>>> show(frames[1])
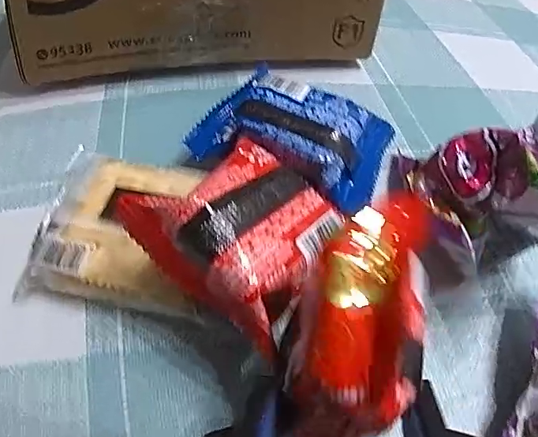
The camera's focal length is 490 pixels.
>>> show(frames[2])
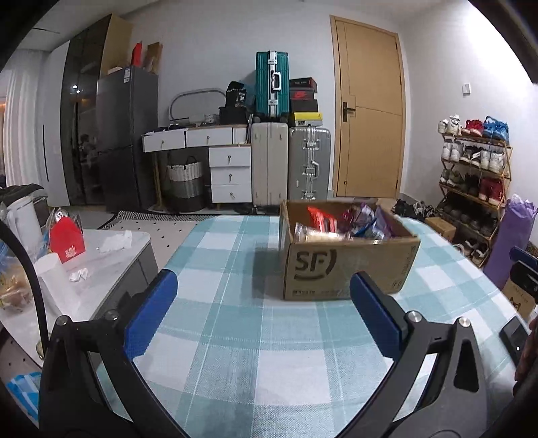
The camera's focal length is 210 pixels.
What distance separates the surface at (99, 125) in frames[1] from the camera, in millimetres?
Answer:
226
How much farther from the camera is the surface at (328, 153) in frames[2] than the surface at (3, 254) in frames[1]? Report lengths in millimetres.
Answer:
1455
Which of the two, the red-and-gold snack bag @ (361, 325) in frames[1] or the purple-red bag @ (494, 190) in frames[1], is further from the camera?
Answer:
purple-red bag
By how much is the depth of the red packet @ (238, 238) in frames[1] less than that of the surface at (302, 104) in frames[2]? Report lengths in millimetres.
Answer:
1524
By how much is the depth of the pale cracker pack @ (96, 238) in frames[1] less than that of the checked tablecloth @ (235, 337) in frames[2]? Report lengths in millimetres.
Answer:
62
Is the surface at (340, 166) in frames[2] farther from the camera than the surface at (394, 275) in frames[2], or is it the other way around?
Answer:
surface at (340, 166) in frames[2]
